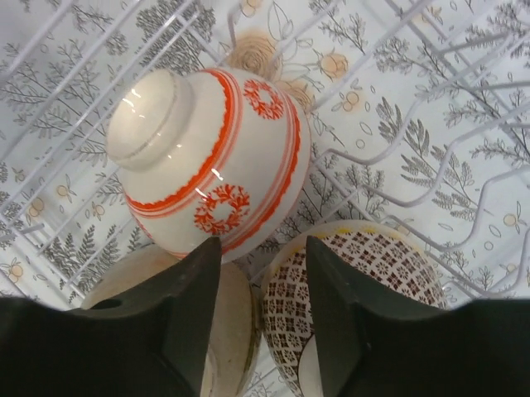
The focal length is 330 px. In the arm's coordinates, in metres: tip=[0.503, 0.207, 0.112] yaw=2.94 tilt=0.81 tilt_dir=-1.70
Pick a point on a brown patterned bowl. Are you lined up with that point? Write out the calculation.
Brown patterned bowl: pixel (378, 250)
Spot straight below the gripper: (263, 241)
Error right in the image ~ 0.062 m
Error up in the image ~ -0.009 m
Image right, in the arm's axes = (cos(yaw), sin(yaw)) = (cos(2.94), sin(2.94)) = (-0.980, 0.200)
Image up, in the arm's axes = (-sin(yaw), cos(yaw)) = (-0.200, -0.980)
Move = error right * image right + error up * image up = 0.062 * (-0.980, 0.200) + (-0.009) * (-0.200, -0.980) = (-0.059, 0.021) m
Goal = tip + move = (0.503, 0.207) + (-0.059, 0.021) = (0.444, 0.228) m
Length of the move = sqrt((-0.059)**2 + 0.021**2) = 0.063 m
Lined up (within 0.02 m)? 0.063 >= 0.02, so no
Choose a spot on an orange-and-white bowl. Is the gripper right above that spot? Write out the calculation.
Orange-and-white bowl: pixel (210, 145)
Spot straight below the gripper: (263, 241)
Error right in the image ~ -0.020 m
Error up in the image ~ 0.045 m
Image right, in the arm's axes = (cos(yaw), sin(yaw)) = (cos(2.94), sin(2.94)) = (-0.980, 0.200)
Image up, in the arm's axes = (-sin(yaw), cos(yaw)) = (-0.200, -0.980)
Move = error right * image right + error up * image up = -0.020 * (-0.980, 0.200) + 0.045 * (-0.200, -0.980) = (0.011, -0.048) m
Goal = tip + move = (0.503, 0.207) + (0.011, -0.048) = (0.514, 0.159) m
Length of the move = sqrt(0.011**2 + (-0.048)**2) = 0.049 m
Lined up (within 0.02 m)? 0.049 >= 0.02, so no
